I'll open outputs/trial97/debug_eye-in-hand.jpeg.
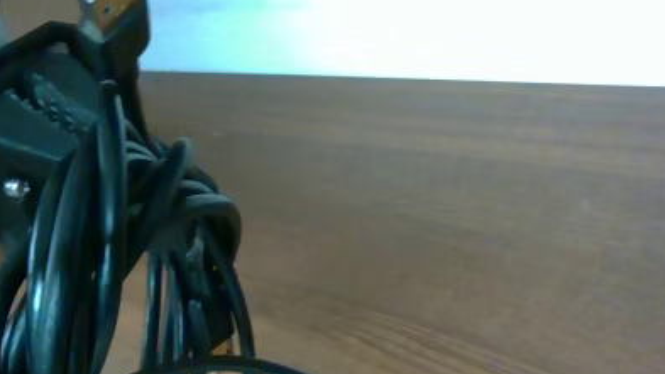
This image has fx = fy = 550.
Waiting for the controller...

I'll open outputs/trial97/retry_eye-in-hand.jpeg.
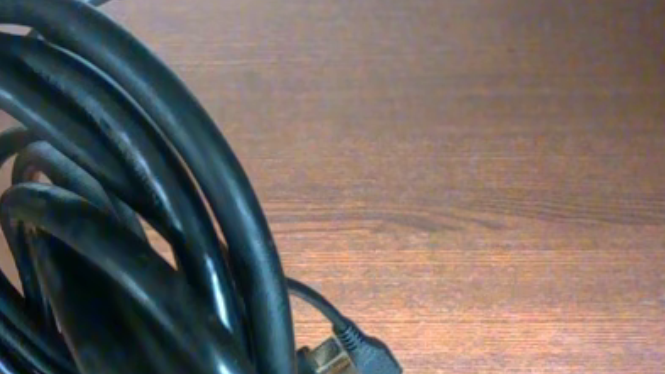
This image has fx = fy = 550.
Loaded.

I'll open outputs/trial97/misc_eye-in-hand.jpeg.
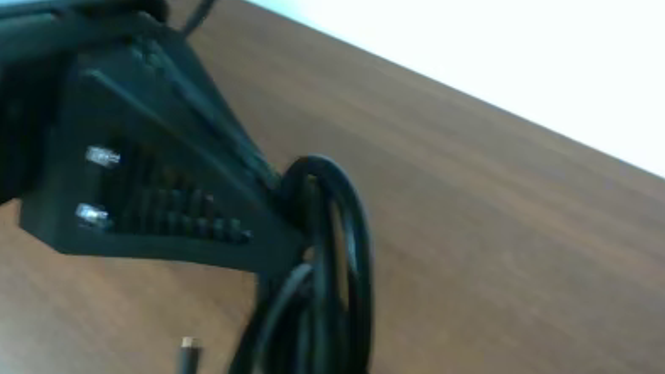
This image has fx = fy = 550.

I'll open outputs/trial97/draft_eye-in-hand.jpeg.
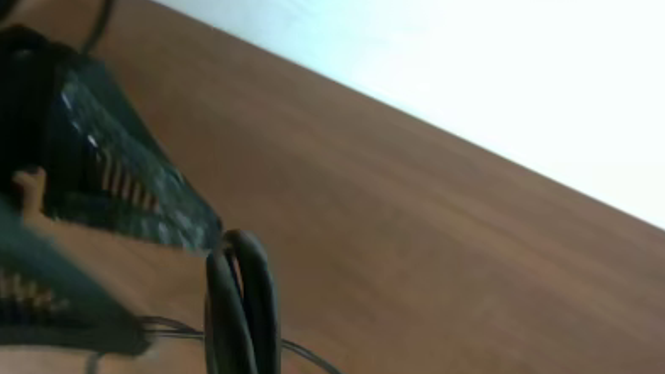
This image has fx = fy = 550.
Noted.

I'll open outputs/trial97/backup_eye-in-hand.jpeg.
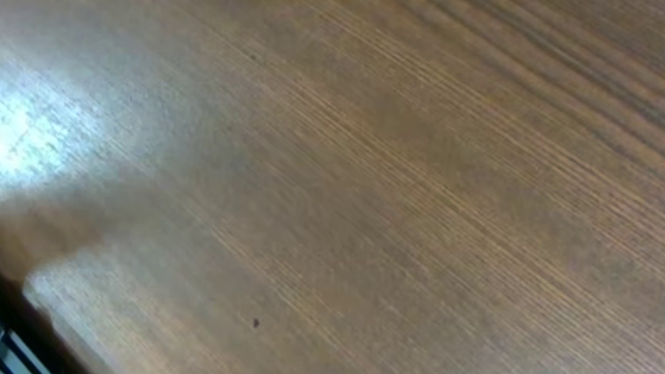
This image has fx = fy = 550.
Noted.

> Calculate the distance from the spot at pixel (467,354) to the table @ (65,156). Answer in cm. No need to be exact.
30
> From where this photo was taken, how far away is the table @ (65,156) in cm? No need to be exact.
39
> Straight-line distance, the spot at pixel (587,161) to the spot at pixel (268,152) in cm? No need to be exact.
17
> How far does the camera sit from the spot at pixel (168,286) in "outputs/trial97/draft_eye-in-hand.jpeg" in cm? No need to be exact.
56
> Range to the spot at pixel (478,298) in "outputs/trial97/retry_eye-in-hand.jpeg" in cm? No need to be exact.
42
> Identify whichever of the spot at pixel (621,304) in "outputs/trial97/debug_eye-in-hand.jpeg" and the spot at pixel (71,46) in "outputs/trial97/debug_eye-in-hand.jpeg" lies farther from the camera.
spot at pixel (621,304) in "outputs/trial97/debug_eye-in-hand.jpeg"
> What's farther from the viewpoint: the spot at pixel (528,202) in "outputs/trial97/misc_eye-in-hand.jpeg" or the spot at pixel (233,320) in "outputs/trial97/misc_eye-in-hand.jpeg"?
spot at pixel (528,202) in "outputs/trial97/misc_eye-in-hand.jpeg"
